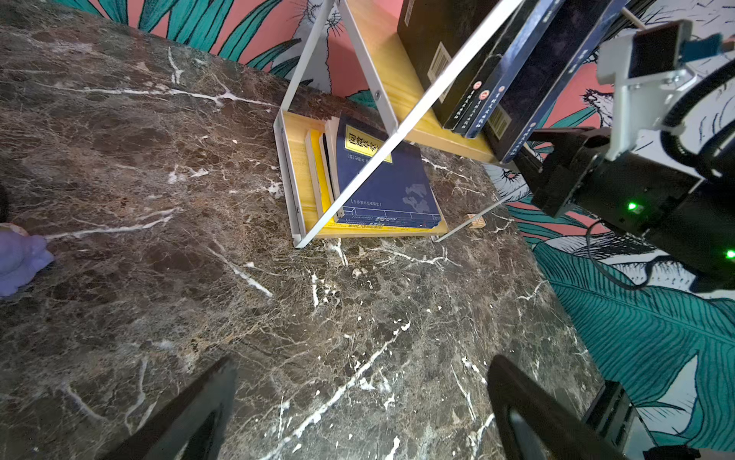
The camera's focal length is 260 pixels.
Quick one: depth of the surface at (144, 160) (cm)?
28.8 cm
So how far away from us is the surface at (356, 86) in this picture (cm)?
57.9 cm
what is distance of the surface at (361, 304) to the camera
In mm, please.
349 mm
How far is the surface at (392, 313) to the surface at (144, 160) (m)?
0.353 m
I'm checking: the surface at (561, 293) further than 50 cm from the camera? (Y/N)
Y
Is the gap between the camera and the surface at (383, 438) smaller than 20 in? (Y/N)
Y
